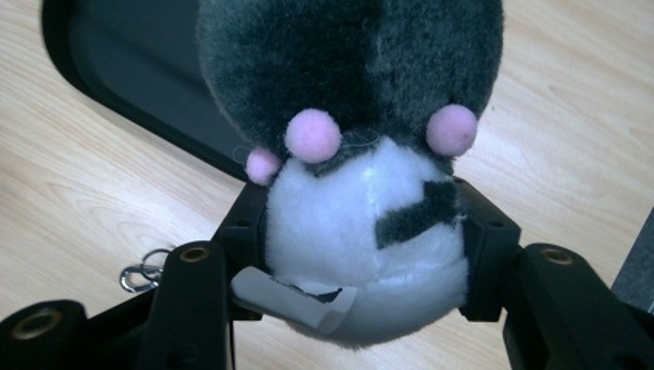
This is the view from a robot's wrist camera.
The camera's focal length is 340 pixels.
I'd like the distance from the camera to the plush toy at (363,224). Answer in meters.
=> 0.069
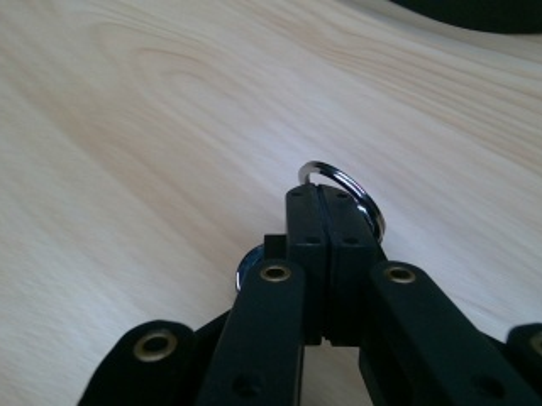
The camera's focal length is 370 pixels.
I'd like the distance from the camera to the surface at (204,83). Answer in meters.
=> 0.150
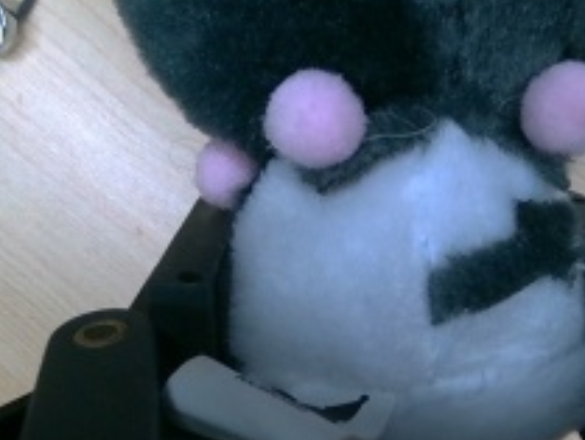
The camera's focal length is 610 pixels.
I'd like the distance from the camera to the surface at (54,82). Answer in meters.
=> 0.192
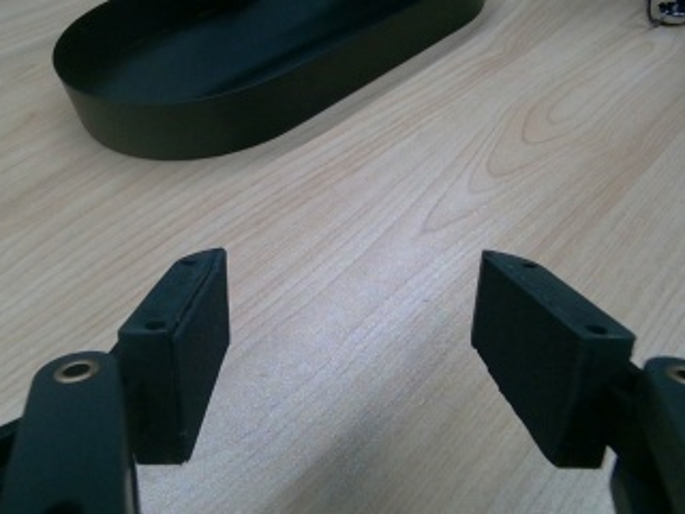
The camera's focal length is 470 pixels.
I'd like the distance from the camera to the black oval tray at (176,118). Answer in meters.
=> 0.204
